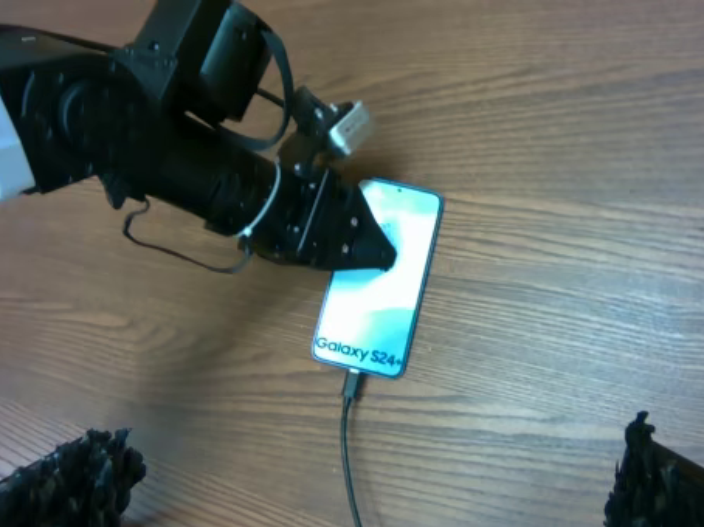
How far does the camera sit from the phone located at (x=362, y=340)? 40.9 centimetres
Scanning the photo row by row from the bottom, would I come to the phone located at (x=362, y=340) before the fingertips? No
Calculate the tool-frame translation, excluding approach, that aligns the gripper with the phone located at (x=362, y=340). Left 1.4 centimetres; down 14.6 centimetres
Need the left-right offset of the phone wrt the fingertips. Left 1.4 centimetres
